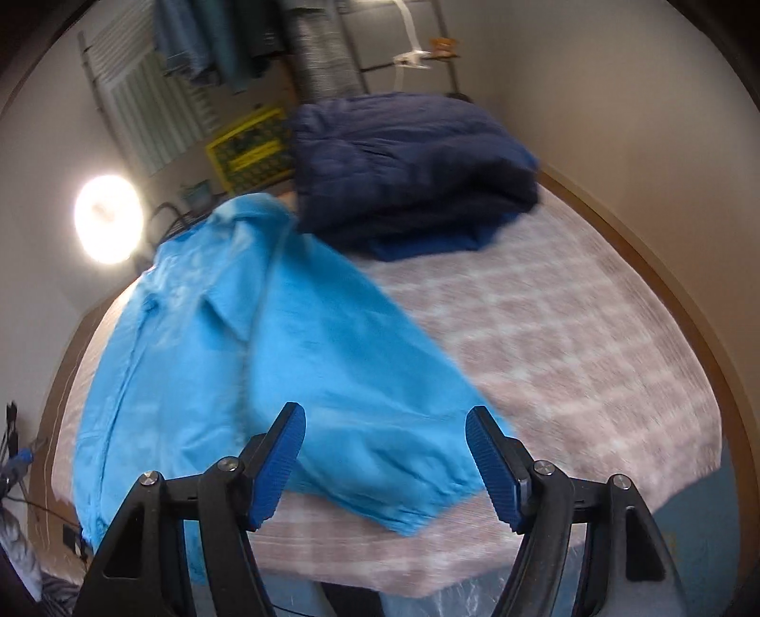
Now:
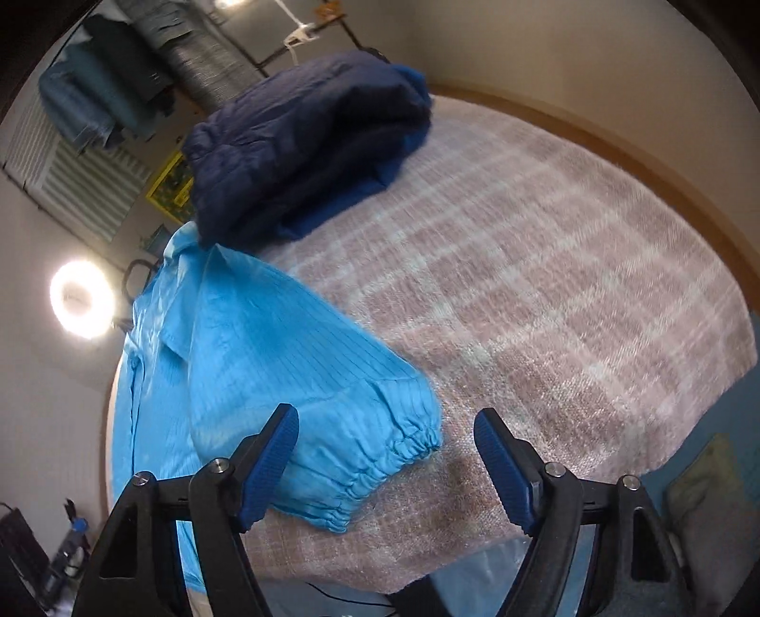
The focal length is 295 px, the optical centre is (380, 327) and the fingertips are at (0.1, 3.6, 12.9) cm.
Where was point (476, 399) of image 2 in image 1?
[535, 445]
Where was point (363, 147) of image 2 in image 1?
[476, 207]
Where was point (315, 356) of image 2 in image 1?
[404, 376]
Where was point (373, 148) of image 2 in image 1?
[484, 212]
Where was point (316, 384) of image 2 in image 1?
[401, 401]
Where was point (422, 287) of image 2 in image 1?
[507, 349]
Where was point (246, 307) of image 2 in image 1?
[325, 305]
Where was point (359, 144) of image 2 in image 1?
[475, 203]
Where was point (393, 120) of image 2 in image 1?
[511, 197]
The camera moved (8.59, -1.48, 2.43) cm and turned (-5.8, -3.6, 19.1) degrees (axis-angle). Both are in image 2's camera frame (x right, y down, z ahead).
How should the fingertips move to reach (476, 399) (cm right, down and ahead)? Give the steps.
Match in image 1: (535, 445)
Lens distortion: too large to triangulate
Depth by eye ≈ 14.4 cm
Right of the camera ≈ 5.0 cm
Down from the camera ≈ 3.7 cm
From the fingertips = (right, down, depth) - fingertips = (5.0, 3.7, 14.4) - (0.1, 3.6, 12.9) = (4.9, 0.1, 1.5) cm
Is that point where the fingertips would close? maybe
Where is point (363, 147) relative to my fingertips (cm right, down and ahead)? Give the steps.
Match in image 1: (476, 207)
Lens distortion: too large to triangulate
Depth by eye ≈ 25.3 cm
Right of the camera ≈ -1.7 cm
Down from the camera ≈ -17.9 cm
From the fingertips = (right, down, depth) - fingertips = (-1.7, -17.9, 25.3) - (0.1, 3.6, 12.9) = (-1.8, -21.5, 12.4) cm
Is that point where the fingertips would close? no
